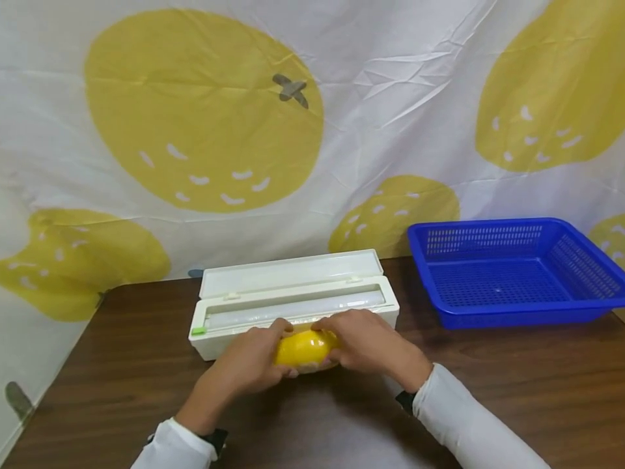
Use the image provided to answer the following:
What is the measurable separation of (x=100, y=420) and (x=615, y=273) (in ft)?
2.869

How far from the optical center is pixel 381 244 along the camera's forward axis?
73.5 centimetres

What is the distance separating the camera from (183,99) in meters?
0.470

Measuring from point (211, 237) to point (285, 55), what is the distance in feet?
1.237

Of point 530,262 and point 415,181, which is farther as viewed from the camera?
point 530,262

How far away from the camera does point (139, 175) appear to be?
555mm

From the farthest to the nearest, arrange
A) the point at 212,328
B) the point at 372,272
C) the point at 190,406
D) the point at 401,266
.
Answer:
1. the point at 401,266
2. the point at 372,272
3. the point at 212,328
4. the point at 190,406

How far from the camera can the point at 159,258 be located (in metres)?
0.702

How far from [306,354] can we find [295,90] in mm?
423

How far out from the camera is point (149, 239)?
65.3 centimetres

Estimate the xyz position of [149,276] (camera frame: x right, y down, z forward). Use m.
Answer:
(-0.346, 0.101, 0.756)

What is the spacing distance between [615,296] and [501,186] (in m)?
0.294

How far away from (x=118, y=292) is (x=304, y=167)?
0.520 metres

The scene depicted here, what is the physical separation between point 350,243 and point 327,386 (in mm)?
327

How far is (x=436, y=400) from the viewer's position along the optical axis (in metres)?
0.370

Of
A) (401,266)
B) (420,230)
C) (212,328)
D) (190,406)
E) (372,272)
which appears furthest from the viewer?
(401,266)

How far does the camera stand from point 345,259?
2.163 ft

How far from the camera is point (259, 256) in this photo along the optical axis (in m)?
0.727

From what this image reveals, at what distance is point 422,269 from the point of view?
0.582 m

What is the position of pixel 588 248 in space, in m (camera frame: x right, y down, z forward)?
(0.535, 0.031, 0.601)

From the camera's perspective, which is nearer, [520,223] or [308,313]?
[308,313]

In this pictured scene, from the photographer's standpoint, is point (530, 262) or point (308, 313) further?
point (530, 262)

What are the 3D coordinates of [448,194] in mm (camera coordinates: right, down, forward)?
(279, -91, 666)
